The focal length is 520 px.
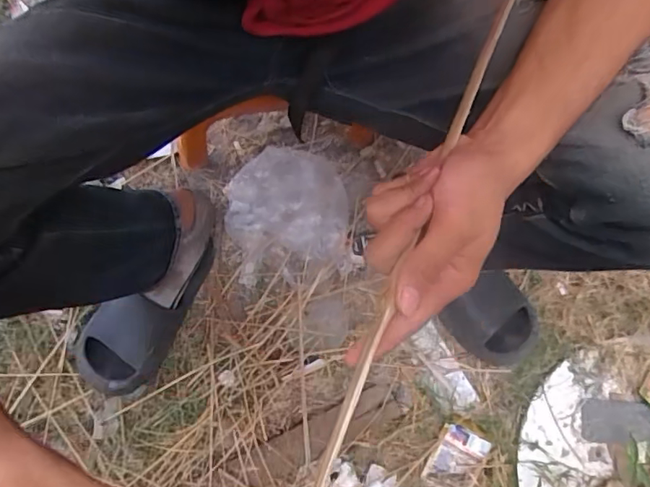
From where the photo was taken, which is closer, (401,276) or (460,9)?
(401,276)

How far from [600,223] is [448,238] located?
6.05 inches

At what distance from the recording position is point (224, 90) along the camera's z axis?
51.7 cm

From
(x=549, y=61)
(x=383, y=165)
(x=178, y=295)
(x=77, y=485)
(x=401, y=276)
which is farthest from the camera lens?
(x=383, y=165)

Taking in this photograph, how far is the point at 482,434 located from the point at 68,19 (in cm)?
72.9

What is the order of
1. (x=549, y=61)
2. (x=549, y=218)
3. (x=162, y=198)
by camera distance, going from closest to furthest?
(x=549, y=61), (x=549, y=218), (x=162, y=198)

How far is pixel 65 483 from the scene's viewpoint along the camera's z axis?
9.94 inches

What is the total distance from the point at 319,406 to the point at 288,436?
0.241 feet

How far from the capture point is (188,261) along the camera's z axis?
747 mm

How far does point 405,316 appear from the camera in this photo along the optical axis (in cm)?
31.5

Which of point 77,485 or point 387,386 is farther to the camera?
point 387,386

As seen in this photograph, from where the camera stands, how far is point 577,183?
0.388m

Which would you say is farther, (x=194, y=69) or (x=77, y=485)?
(x=194, y=69)

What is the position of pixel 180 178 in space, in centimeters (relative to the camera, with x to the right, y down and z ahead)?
(-23.9, -10.7, 84.8)

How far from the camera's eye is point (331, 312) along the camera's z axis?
0.814 m

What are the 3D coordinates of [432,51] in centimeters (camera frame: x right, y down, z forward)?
(9.8, -17.6, 48.5)

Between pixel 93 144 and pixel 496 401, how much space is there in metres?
0.651

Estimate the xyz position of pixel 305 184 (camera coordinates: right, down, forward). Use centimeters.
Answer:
(-3.2, -9.1, 80.9)

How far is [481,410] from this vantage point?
2.552 feet

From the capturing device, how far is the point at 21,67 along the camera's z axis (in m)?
0.409

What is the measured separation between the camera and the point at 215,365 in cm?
74.5

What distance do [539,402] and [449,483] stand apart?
17.6cm

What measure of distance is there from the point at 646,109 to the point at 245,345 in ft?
1.849
